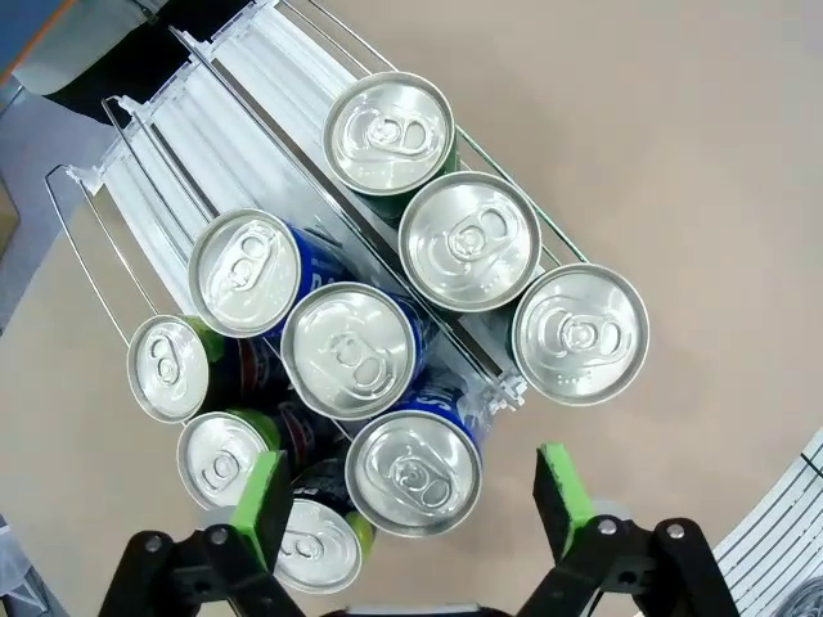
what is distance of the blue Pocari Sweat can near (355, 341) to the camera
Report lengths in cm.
About 16.9 cm from the camera.

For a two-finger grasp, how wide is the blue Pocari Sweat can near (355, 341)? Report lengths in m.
About 0.053 m across.

